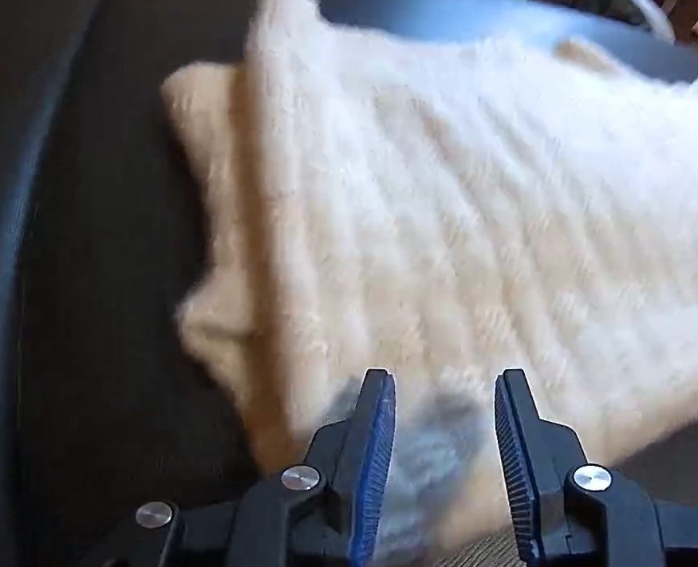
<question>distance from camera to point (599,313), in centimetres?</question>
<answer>Estimated at 16.6 cm.</answer>
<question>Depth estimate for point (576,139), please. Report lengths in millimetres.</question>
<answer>Roughly 218 mm.</answer>
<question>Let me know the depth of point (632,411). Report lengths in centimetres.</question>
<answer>Roughly 14.7 cm.</answer>
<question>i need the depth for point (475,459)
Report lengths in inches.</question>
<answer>The camera is 5.2 in from point (475,459).</answer>
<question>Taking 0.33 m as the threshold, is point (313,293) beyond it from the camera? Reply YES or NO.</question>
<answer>NO</answer>
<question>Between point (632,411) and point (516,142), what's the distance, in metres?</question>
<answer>I get 0.128 m.</answer>
